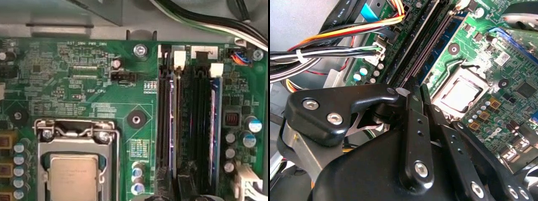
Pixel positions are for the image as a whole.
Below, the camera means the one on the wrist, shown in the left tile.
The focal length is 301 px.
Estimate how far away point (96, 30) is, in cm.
19.2
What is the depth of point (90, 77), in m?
0.188
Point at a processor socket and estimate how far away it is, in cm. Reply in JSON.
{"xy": [74, 176], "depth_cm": 18.5}
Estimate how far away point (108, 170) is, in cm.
18.6
